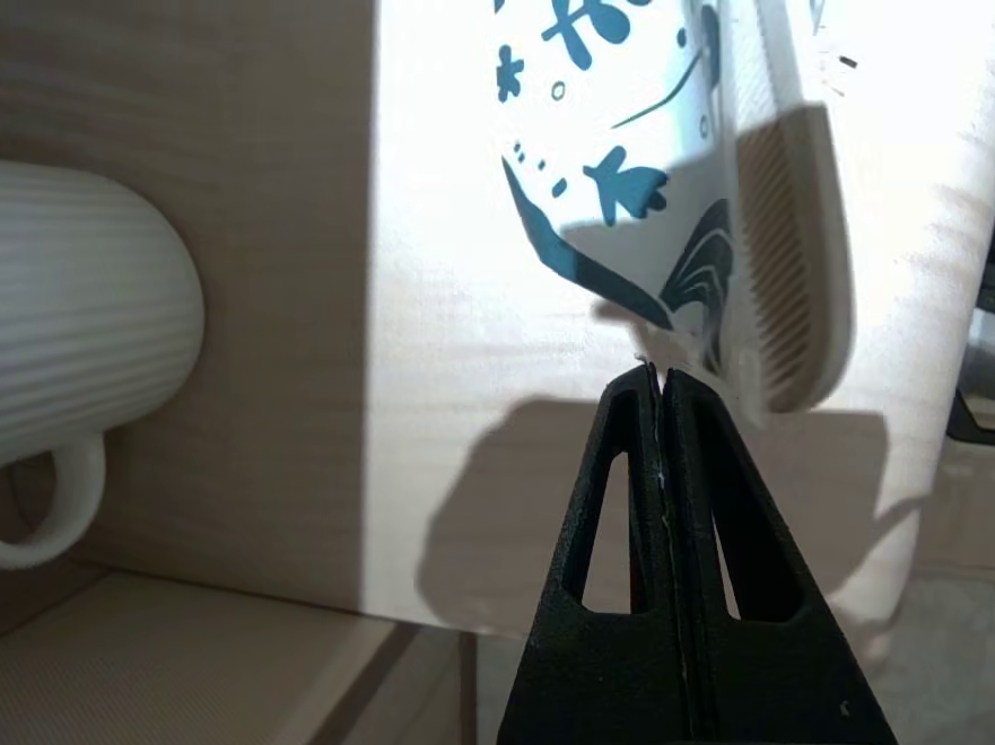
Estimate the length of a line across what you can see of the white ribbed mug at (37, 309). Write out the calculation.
Real span ≈ 12.5 cm
Edges: (37, 166), (37, 563)
Span in the image = 563 - 166 = 397 px
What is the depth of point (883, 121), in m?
0.22
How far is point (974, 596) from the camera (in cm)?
104.8
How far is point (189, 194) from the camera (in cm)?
25.8
